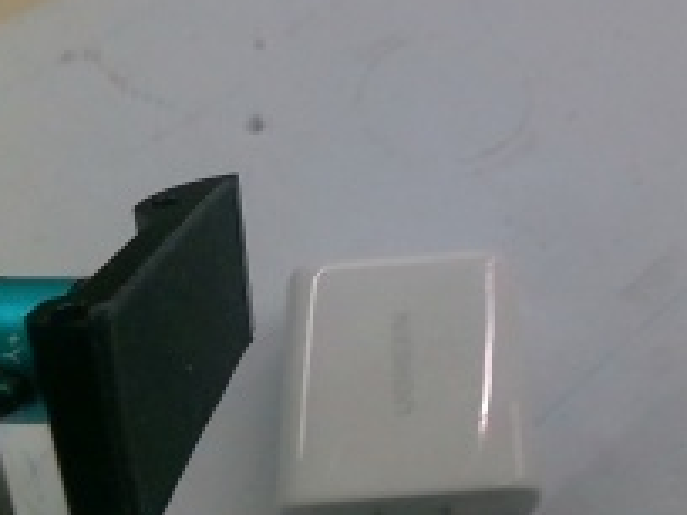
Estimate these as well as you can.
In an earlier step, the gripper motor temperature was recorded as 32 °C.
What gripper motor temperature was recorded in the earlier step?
32 °C
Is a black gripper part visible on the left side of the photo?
Yes, it is.
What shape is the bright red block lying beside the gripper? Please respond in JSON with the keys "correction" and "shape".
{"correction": "The block beside the gripper is white, not bright red.", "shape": "boxy with rounded edges"}
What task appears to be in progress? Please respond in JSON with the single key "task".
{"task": "The gripper appears to be positioned near a charger-like block, possibly to pick it up or having just released it."}
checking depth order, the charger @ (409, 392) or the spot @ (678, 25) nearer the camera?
The charger
